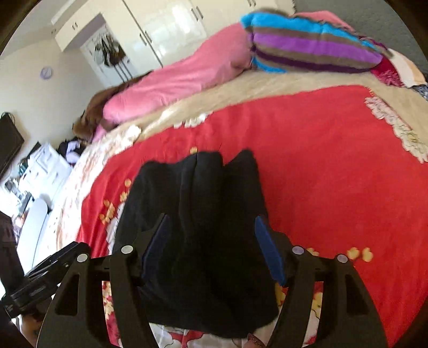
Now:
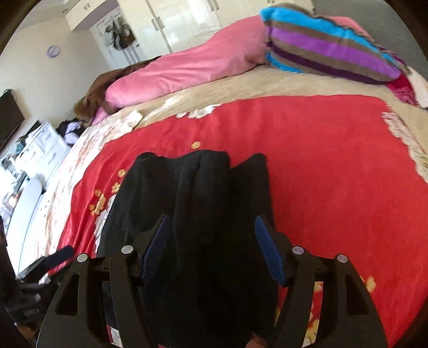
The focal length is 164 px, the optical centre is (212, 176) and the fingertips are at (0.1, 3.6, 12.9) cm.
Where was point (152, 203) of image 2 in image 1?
[157, 207]
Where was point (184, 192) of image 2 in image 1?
[183, 195]
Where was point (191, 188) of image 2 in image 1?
[190, 191]
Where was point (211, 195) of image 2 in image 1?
[207, 195]
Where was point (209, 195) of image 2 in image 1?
[205, 195]
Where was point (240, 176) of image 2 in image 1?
[233, 175]
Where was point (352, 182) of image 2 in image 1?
[338, 167]
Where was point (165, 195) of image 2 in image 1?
[166, 198]
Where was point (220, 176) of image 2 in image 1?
[215, 177]
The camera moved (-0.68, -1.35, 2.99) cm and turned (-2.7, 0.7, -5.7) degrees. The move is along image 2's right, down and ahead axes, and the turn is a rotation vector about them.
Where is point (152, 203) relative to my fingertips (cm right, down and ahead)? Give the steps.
Match in image 1: (157, 207)
Lens distortion: small
With the camera's turn undone = (157, 207) rotated by (2.7, -0.7, 5.7) degrees = (153, 194)
Shift in y = 194 - 203 = -9 px, too small to triangulate
Depth ~ 17.4 cm
Right of the camera ~ -6.7 cm
Down from the camera ~ 3.1 cm
From the fingertips = (right, down, depth) - fingertips = (-6.7, 3.1, 17.4) - (0.1, 3.6, 12.9) = (-6.8, -0.5, 4.5) cm
If I closed now, would that point be between the fingertips? no
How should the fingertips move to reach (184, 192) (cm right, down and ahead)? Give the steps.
Match in image 1: (183, 195)
Lens distortion: small
With the camera's turn undone = (183, 195) rotated by (2.7, -0.7, 5.7) degrees = (180, 184)
Shift in y = 184 - 192 = -8 px, too small to triangulate
Depth ~ 15.7 cm
Right of the camera = (x - centre x) * depth / focal length = (184 - 212) * 15.7 / 164 = -2.7 cm
Down from the camera = (y - centre y) * depth / focal length = (192 - 176) * 15.7 / 164 = 1.5 cm
From the fingertips = (right, down, depth) - fingertips = (-2.7, 1.5, 15.7) - (0.1, 3.6, 12.9) = (-2.8, -2.1, 2.8) cm
If I closed now, would that point be between the fingertips? no
